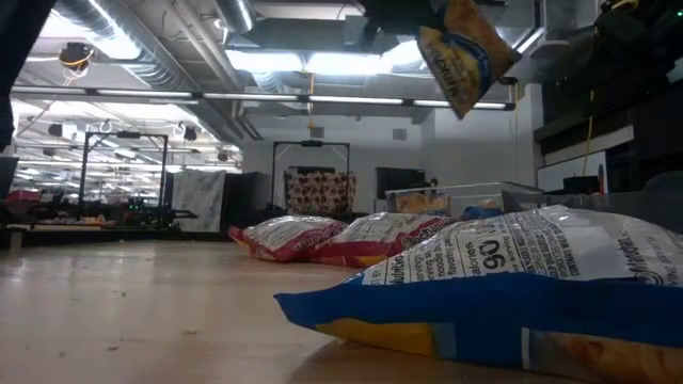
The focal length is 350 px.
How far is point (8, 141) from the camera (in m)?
0.41
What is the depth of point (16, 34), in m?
0.39
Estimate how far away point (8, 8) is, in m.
0.38
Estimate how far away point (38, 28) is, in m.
0.41
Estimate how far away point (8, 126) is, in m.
0.40
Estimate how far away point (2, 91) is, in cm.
39.5
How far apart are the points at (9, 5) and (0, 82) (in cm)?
8.3
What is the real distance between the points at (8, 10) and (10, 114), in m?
0.11
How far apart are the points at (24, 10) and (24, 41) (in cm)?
3.3
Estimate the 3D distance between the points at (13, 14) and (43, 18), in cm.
3.6
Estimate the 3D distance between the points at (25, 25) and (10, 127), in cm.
11.7
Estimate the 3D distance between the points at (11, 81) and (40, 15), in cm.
8.4
